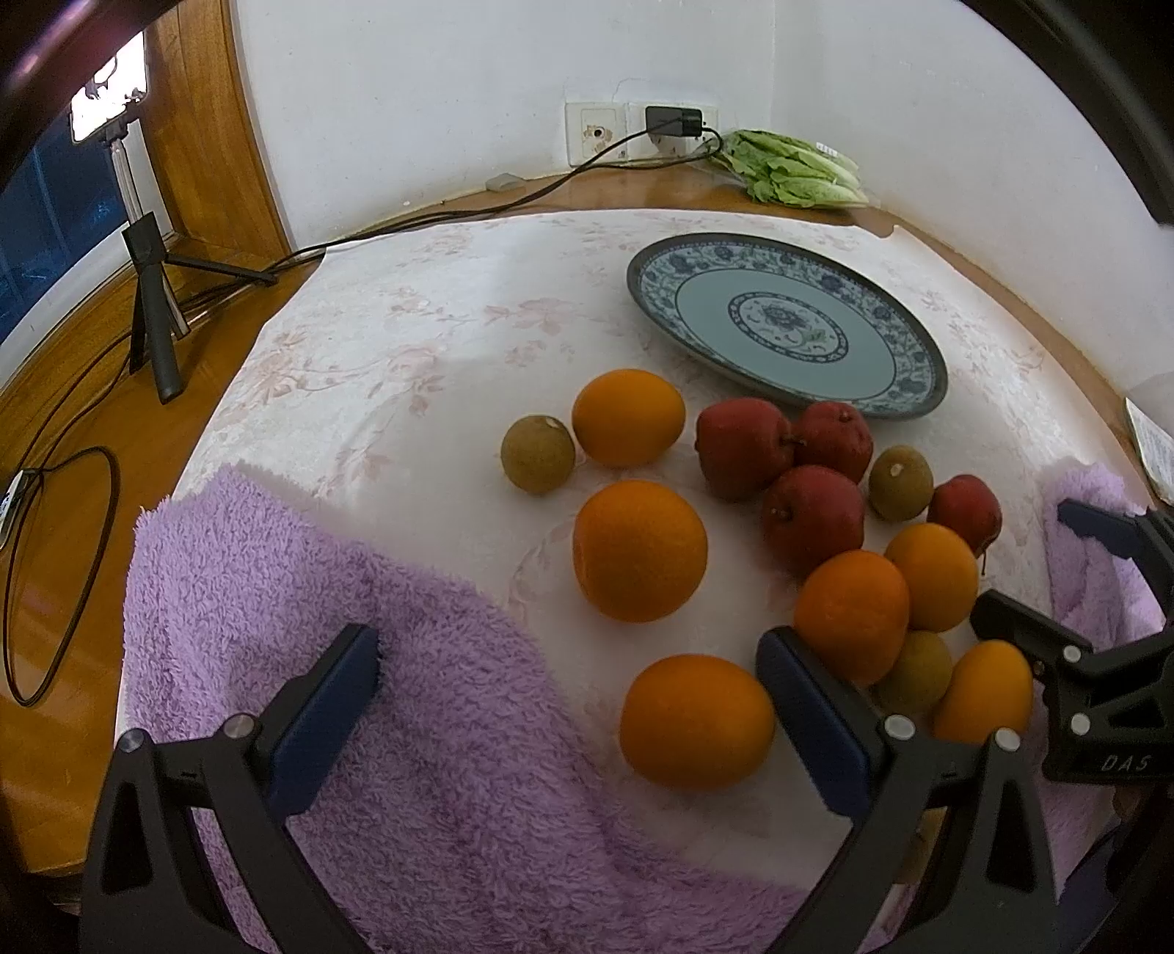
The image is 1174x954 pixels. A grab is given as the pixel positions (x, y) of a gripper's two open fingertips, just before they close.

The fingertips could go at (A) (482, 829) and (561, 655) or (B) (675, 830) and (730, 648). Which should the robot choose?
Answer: B

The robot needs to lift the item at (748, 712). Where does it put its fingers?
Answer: [[596, 672], [776, 787]]

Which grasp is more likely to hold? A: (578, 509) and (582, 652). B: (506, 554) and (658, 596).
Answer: A

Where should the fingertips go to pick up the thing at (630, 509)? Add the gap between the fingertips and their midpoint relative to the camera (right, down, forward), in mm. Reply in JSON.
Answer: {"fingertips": [[536, 551], [737, 593]], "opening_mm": 56, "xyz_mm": [18, 20, 119]}

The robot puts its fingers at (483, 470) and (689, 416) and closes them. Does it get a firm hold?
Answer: Yes

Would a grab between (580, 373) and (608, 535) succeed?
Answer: No

